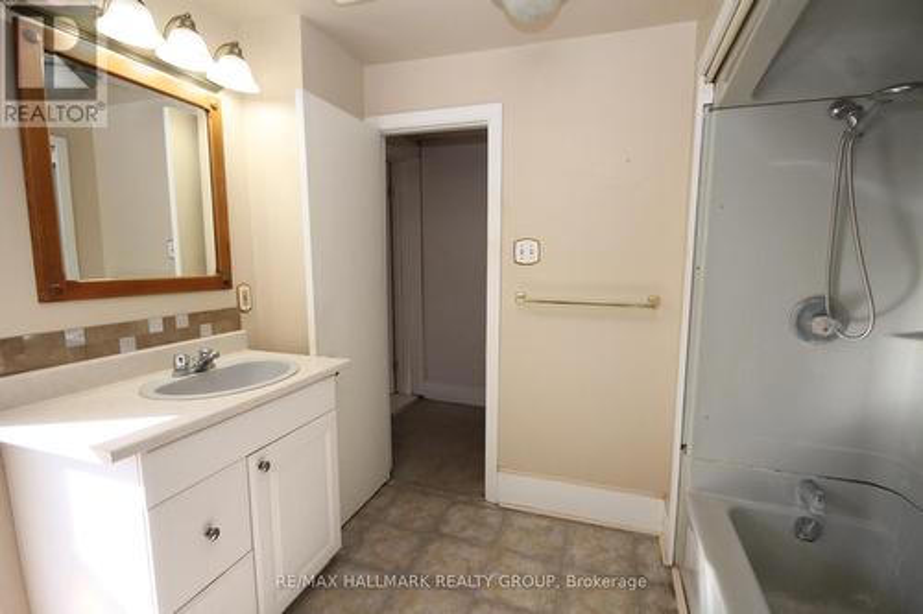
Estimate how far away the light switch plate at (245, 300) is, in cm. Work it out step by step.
Edge pixels: (242, 283), (245, 313)
Actual span ≈ 13.6 cm
Apparent span = √((245 − 242)² + (313 − 283)²) = 30 px
Focal length ≈ 410 px
Distance from the camera = focal length × actual span / apparent span = 410 × 13.6 / 30 = 185.9 cm
